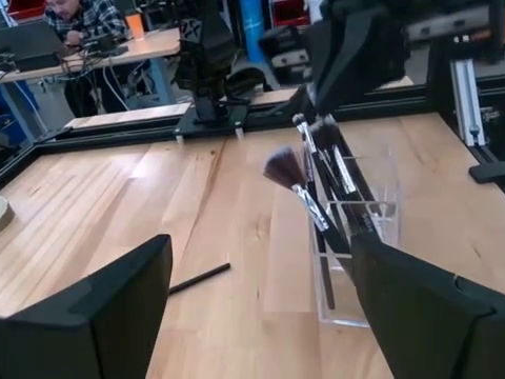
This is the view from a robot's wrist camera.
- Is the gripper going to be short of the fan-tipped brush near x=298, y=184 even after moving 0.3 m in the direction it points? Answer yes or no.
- No
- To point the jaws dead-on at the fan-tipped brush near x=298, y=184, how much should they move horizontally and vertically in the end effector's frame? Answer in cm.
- 3.9 cm right; 2.6 cm down
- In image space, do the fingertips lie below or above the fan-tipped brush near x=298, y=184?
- Below
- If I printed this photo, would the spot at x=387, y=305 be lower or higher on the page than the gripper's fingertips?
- Lower
